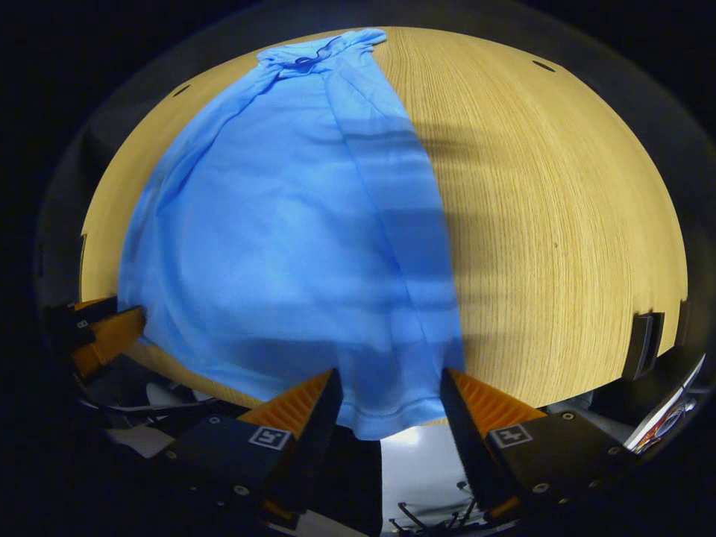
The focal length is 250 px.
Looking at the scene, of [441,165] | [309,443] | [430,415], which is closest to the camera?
[309,443]

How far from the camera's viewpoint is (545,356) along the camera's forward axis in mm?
112

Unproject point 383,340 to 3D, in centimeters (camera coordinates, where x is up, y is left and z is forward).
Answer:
(-4.7, -1.4, 13.0)

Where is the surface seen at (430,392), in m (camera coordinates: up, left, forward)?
(-0.088, -0.043, 0.125)

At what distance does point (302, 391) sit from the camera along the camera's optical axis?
11.1 centimetres

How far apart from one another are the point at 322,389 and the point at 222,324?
0.085 m

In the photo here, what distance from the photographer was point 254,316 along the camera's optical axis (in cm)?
14.1

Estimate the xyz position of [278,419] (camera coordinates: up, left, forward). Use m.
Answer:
(-0.076, 0.038, 0.083)

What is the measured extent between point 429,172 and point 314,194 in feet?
0.246

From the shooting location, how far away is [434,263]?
131 millimetres

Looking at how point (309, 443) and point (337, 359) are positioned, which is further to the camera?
point (337, 359)

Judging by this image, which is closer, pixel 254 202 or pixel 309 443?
pixel 309 443

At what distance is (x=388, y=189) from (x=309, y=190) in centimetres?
5.0

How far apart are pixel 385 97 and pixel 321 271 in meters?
0.179

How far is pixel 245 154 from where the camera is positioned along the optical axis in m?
0.159

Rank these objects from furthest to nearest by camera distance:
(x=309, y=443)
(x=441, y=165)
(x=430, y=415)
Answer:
(x=441, y=165) > (x=430, y=415) > (x=309, y=443)

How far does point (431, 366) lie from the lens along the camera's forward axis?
0.126 metres

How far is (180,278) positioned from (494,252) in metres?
0.221

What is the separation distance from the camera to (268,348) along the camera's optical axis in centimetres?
13.8

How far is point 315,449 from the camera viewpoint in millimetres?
71

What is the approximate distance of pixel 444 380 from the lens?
120 mm

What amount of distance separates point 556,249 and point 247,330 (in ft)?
0.716
